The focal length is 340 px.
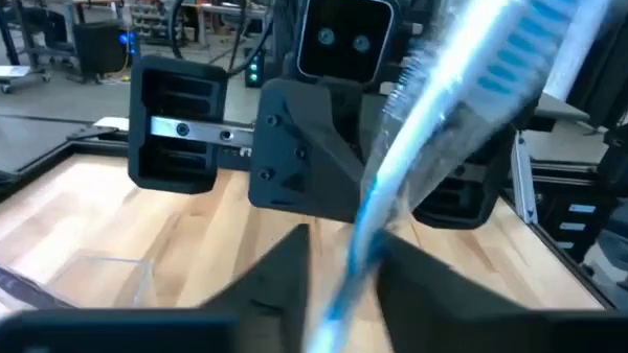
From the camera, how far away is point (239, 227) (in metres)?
0.433

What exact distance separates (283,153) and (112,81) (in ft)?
14.471

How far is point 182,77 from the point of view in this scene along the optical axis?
0.157 m

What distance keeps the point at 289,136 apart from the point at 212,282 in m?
0.253

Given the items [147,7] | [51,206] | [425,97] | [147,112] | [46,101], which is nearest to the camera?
[425,97]

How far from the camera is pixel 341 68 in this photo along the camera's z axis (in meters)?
0.180

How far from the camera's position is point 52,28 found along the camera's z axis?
138.70 inches

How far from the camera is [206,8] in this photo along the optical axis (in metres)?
4.495

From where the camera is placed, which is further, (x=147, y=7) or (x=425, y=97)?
(x=147, y=7)

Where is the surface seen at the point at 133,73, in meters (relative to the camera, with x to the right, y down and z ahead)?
(-0.079, -0.045, 0.147)

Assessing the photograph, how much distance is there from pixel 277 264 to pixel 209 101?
0.113m

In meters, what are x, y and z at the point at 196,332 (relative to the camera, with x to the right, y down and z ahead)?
(-0.012, 0.016, 0.035)

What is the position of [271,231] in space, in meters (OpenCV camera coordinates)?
(-0.054, 0.070, 0.430)

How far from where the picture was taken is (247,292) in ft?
0.207

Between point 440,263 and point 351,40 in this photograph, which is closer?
point 440,263

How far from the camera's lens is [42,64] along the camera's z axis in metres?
3.653

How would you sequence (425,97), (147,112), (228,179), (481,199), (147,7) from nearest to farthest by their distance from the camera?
(425,97), (147,112), (481,199), (228,179), (147,7)

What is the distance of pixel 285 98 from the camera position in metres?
0.145

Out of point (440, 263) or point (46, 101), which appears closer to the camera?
point (440, 263)

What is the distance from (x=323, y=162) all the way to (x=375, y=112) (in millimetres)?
45

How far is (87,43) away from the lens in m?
3.522

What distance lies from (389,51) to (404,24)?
1.5 centimetres

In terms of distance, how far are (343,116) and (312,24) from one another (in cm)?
4.8
